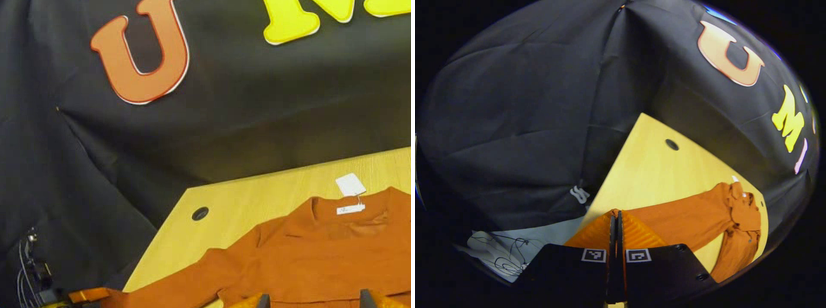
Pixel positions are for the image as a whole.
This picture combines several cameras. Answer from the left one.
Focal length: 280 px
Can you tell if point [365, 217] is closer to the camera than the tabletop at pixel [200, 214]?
yes
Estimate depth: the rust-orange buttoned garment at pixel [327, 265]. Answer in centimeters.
37.4 centimeters
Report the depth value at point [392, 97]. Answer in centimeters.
46.5 centimeters
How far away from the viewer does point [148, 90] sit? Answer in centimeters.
69.4 centimeters
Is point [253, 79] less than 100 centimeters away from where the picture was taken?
yes
